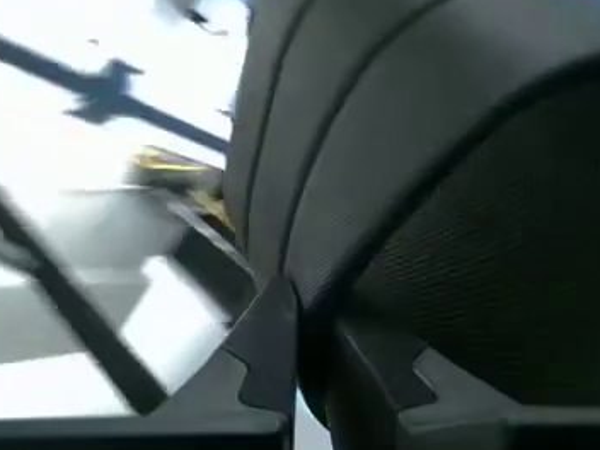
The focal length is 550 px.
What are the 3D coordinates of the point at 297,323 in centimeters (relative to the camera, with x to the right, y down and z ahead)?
(-0.1, 1.5, 8.7)

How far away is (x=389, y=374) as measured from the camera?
0.070 metres

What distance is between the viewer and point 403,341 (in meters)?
0.080

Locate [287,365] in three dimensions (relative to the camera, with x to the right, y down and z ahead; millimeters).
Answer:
(-2, 18, 71)

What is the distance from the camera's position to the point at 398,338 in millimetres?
81

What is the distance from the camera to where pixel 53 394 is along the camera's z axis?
9.267 ft

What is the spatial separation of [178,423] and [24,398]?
10.390 ft

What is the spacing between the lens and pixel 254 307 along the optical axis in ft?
0.303

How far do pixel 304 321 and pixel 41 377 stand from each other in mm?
3212

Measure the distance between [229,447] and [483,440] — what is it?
2.0cm

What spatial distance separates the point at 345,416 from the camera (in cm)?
8.1

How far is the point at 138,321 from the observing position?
3.448 meters

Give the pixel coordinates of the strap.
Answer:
(420, 155)

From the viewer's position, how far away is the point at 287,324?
0.277 feet
